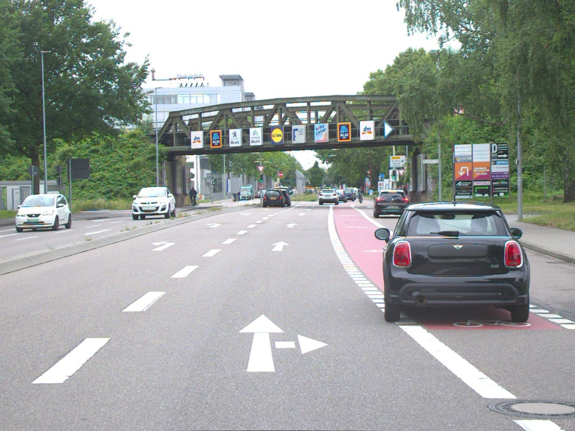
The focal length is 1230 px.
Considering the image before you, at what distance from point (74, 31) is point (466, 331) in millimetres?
67976

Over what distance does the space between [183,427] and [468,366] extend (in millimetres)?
3664

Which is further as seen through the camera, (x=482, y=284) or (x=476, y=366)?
(x=482, y=284)

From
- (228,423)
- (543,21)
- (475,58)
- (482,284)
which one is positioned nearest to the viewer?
(228,423)

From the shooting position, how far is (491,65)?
201ft

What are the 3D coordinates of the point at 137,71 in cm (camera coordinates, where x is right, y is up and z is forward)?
(-960, 913, 7856)

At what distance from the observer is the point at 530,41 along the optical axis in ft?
139

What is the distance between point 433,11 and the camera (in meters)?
66.0

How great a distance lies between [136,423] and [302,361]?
3.28m

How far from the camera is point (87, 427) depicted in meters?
8.00

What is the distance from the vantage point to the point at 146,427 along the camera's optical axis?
7.93m

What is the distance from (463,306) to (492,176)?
213 ft

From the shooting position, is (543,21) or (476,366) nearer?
(476,366)

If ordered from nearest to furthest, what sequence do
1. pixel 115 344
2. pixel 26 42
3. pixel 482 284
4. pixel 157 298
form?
pixel 115 344, pixel 482 284, pixel 157 298, pixel 26 42

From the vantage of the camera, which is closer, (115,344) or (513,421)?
(513,421)

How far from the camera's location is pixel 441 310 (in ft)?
44.4

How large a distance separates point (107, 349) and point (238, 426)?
13.3ft

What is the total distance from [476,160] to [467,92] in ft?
56.9

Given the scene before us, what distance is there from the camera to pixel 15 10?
71.4 metres

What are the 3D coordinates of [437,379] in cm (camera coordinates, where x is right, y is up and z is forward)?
(122, -133, 1011)

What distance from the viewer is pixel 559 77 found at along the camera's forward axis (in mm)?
45236

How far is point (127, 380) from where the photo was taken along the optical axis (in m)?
9.80

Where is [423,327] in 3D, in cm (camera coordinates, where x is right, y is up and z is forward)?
(154, -125, 1395)
